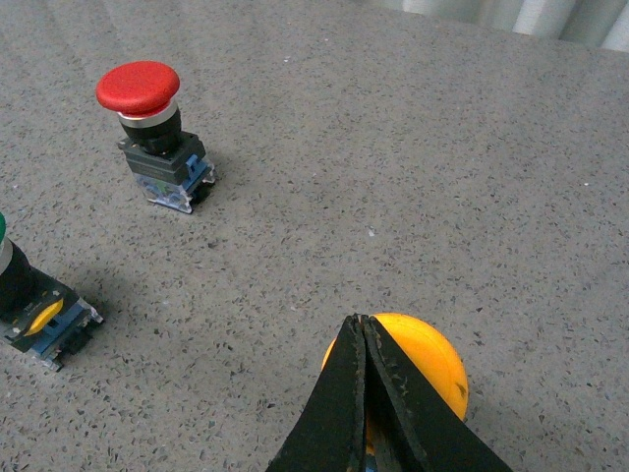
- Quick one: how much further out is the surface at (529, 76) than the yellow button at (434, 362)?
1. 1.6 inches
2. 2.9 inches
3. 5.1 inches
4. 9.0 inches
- 4
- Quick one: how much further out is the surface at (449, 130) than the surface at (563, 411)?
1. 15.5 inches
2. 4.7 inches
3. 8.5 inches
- 2
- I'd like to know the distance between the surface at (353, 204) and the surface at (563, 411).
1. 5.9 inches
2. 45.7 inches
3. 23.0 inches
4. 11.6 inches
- 1
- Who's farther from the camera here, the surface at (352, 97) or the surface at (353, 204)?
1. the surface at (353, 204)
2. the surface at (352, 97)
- 2
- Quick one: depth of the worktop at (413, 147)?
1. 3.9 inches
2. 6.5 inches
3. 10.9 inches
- 3
